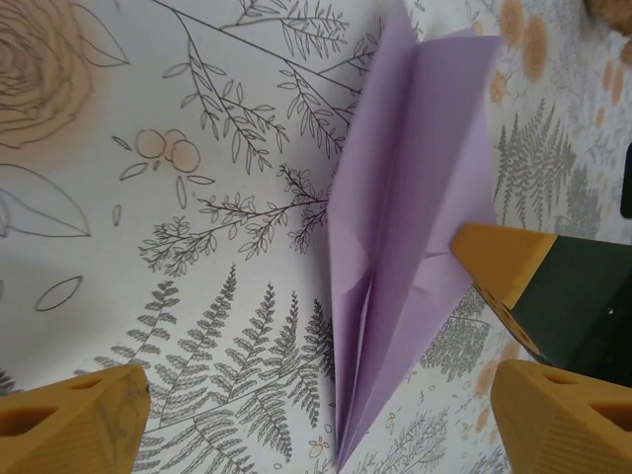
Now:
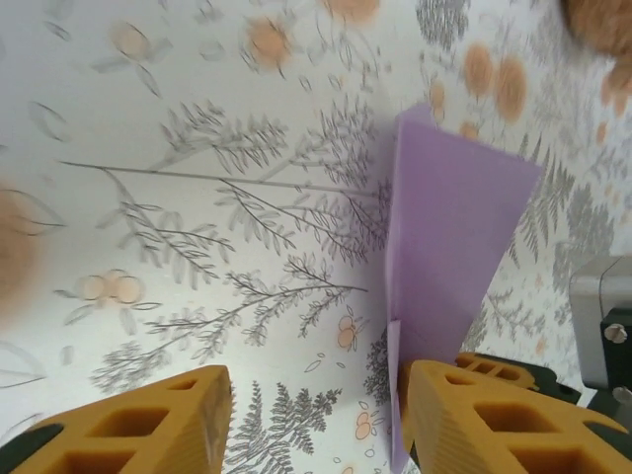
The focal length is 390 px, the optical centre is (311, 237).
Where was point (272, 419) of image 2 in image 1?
[305, 337]
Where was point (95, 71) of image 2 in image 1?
out of view
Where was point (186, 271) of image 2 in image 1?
[242, 151]
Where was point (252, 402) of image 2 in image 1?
[289, 314]
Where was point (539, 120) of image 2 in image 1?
[554, 88]
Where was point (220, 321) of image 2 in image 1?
[269, 216]
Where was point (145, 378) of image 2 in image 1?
[192, 262]
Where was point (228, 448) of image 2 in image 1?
[263, 361]
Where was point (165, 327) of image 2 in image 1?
[216, 209]
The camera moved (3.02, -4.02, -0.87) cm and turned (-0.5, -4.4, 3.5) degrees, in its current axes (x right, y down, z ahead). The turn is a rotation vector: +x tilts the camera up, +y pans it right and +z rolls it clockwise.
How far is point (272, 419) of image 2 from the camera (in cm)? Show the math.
In image 1: (305, 337)
Lens distortion: small
With the camera's turn undone = (305, 337) rotated by (0.5, 4.4, -3.5) degrees = (341, 333)
Disparity in y = 333 - 419 = -86 px
Pixels from centre = 333 - 237 = 96 px
Depth = (focal length · move down - pixels from centre · move ahead) / disparity = (390 · (-4.02) - 96 · (-0.87)) / (-86) = (-1567.8 - (-83.52)) / (-86) = -1484.28 / (-86) = 17.3 cm
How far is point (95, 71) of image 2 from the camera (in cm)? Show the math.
In image 1: out of view, so can't triangulate
Estimated depth ≈ 11.3 cm
